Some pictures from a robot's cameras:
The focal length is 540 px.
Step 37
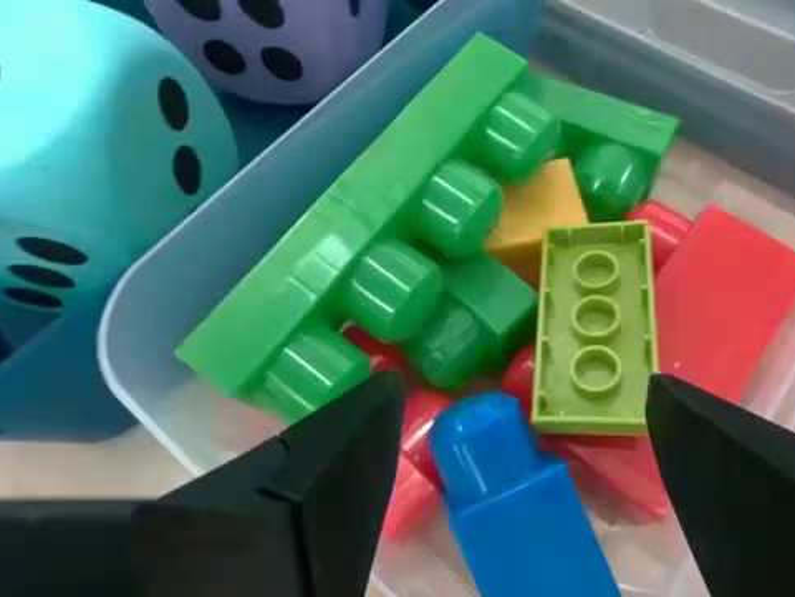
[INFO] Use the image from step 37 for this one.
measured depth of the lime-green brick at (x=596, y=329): 15 cm
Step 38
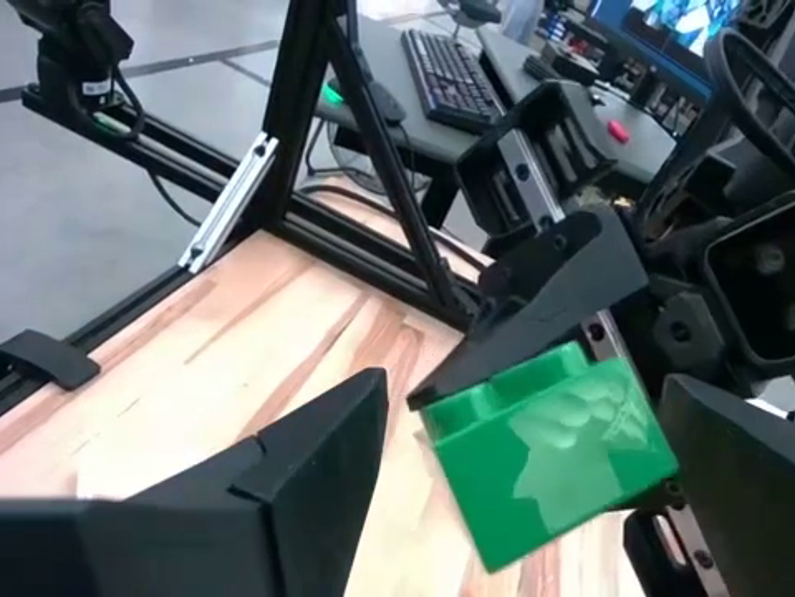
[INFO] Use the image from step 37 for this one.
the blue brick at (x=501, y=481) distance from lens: 14 cm
